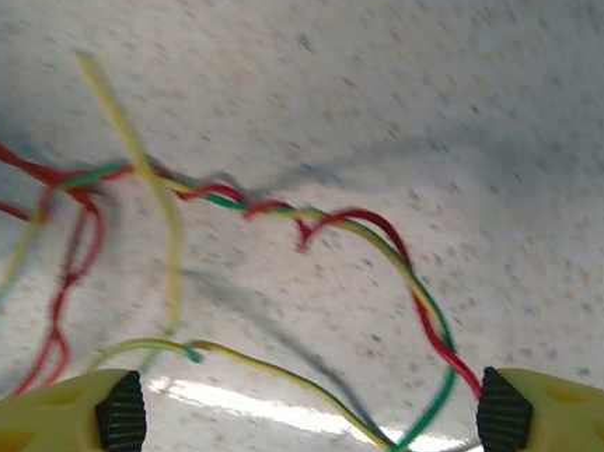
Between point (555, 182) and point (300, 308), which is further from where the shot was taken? point (300, 308)
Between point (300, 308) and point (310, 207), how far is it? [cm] 3.4
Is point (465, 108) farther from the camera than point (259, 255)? no
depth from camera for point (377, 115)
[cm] 17.2
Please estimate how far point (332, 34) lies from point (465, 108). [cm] 4.9
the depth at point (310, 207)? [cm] 18.3
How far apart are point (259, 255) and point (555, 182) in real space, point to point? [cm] 9.7
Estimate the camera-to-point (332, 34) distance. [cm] 17.5
